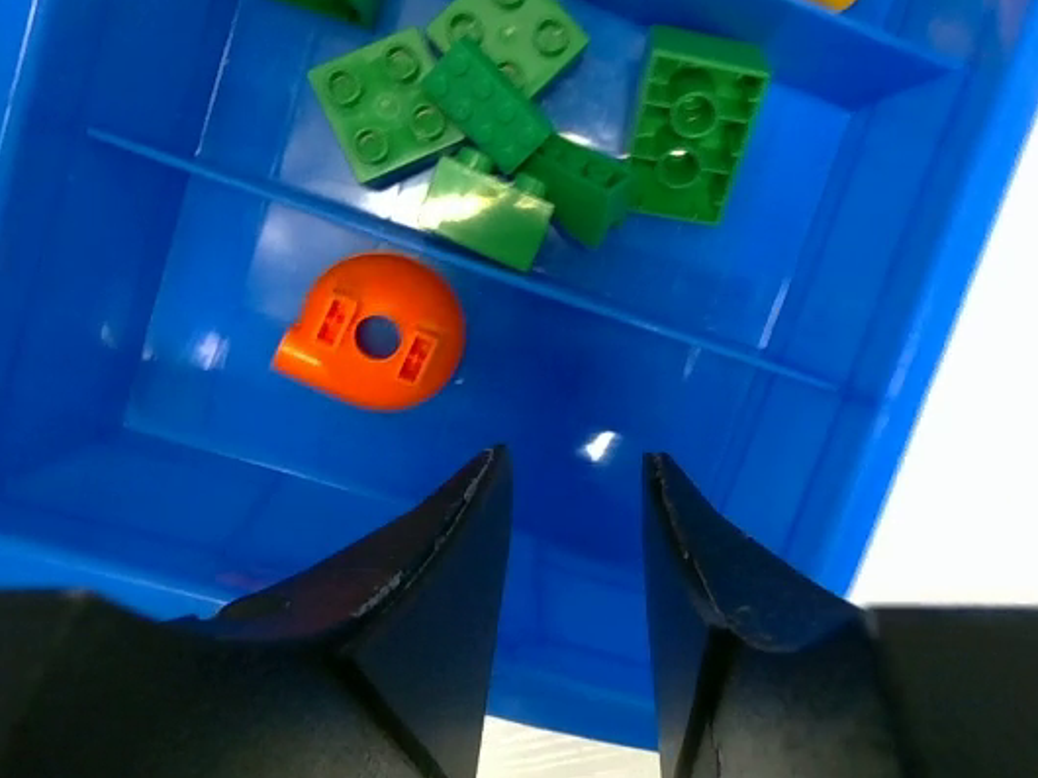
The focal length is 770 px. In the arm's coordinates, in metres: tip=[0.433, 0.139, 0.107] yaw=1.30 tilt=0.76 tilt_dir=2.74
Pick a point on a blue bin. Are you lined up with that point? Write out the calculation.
Blue bin: pixel (915, 389)
Where the gripper would land if lowered vertically: (553, 394)
Offset right in the image ≈ 0.077 m
Offset up in the image ≈ 0.013 m
Image right, in the arm's axes = (cos(yaw), sin(yaw)) = (cos(1.30), sin(1.30)) = (0.267, 0.964)
Image up, in the arm's axes = (-sin(yaw), cos(yaw)) = (-0.964, 0.267)
Move = offset right × image right + offset up × image up = 0.077 × (0.267, 0.964) + 0.013 × (-0.964, 0.267) = (0.008, 0.078) m
New position = tip + move = (0.433, 0.139) + (0.008, 0.078) = (0.441, 0.217) m
Distance to move = √(0.008² + 0.078²) = 0.078 m
Lined up (within 0.02 m)? 0.078 ≥ 0.02, so no
